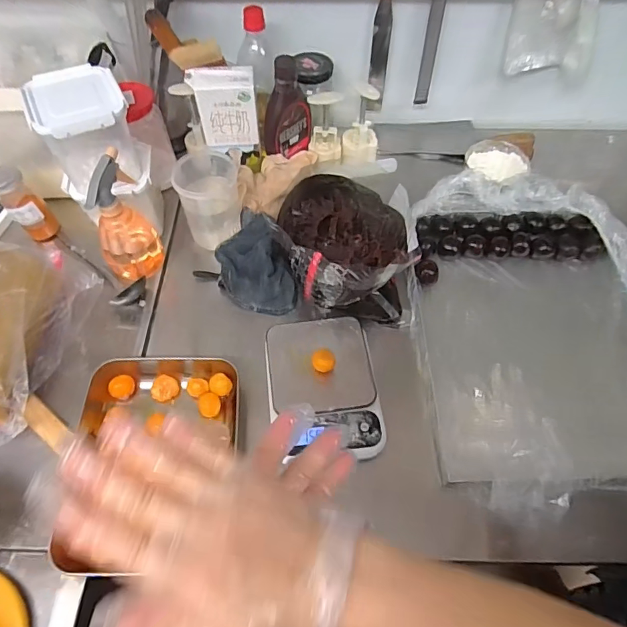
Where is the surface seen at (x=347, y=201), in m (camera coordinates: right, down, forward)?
(0.050, -0.165, 0.665)

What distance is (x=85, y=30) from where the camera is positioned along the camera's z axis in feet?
2.38

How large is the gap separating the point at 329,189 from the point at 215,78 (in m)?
0.24

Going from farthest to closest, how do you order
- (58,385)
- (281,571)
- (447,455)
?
(58,385) > (447,455) > (281,571)

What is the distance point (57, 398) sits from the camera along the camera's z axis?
622 mm

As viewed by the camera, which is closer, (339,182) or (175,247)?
(339,182)

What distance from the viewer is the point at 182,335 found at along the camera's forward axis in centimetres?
68.6

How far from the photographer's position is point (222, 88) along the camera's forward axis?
67.8 centimetres

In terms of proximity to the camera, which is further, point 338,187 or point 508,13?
point 508,13

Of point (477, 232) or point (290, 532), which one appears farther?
point (477, 232)

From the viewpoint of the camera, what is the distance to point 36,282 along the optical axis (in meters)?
0.63

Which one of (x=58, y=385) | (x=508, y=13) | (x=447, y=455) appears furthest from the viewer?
(x=508, y=13)

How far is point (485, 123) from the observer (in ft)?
3.02

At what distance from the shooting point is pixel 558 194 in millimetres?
751

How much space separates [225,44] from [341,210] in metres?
0.35

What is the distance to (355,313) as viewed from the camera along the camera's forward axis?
0.70 meters

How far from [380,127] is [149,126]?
46.8 centimetres

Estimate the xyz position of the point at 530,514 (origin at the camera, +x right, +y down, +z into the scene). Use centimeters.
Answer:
(25.9, 23.9, 53.5)

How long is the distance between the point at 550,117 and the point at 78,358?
0.97 metres

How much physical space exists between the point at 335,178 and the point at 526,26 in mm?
422

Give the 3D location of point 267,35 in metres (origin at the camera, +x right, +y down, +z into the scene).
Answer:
(-0.073, -0.443, 0.716)

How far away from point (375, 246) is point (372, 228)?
0.04 meters

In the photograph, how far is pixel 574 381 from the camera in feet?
2.22
